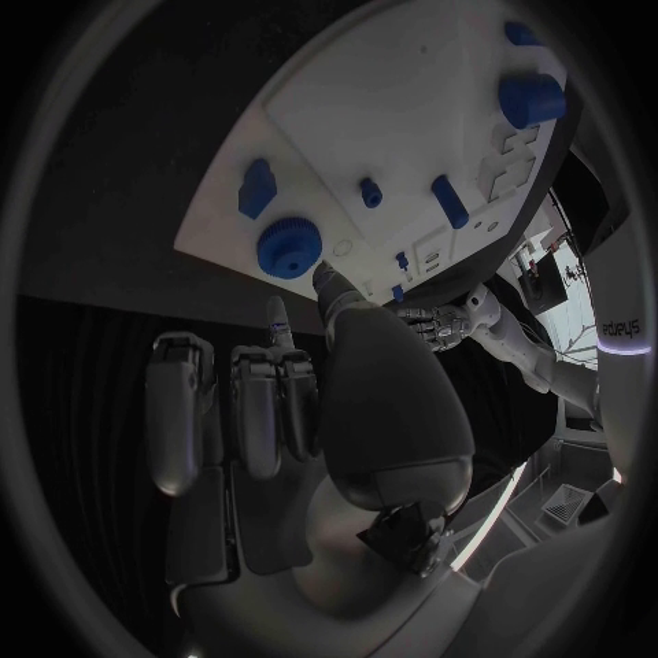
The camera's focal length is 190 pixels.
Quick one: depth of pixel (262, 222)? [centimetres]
13.5
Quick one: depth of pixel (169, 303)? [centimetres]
17.7
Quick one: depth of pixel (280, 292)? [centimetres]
24.4
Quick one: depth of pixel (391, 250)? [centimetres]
22.6
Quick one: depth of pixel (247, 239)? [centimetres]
14.5
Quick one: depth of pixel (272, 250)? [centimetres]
14.6
